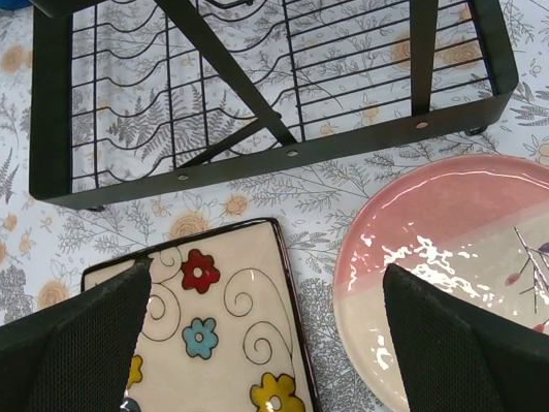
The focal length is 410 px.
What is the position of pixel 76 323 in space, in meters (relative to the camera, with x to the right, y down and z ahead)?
(-0.046, 0.027, 0.091)

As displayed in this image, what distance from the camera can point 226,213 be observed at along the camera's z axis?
1.248ft

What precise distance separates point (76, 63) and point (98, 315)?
46.9cm

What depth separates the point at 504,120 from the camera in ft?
1.063

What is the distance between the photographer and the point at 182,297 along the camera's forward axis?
0.364 metres

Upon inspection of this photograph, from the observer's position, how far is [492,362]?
74 millimetres

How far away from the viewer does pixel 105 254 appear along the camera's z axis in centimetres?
41.2

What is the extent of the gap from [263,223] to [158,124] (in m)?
0.167

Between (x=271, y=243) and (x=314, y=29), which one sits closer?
(x=271, y=243)

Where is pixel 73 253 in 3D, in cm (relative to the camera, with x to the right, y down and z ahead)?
(-21.4, 5.1, 42.5)

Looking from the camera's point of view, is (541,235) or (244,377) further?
(244,377)

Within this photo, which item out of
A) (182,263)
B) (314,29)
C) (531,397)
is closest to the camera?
(531,397)

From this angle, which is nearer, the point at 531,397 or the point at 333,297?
the point at 531,397

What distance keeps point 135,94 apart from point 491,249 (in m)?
0.373

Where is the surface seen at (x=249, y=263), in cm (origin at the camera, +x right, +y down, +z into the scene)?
(-2.2, 5.0, 35.0)

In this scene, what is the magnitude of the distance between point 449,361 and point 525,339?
0.061ft

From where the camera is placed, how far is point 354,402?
1.015ft

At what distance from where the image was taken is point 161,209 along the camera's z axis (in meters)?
0.404

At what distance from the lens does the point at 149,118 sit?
0.429m

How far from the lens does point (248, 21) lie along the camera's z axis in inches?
16.48

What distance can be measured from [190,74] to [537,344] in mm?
405

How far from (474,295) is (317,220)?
134mm

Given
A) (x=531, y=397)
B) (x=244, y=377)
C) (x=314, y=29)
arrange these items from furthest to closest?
(x=314, y=29), (x=244, y=377), (x=531, y=397)
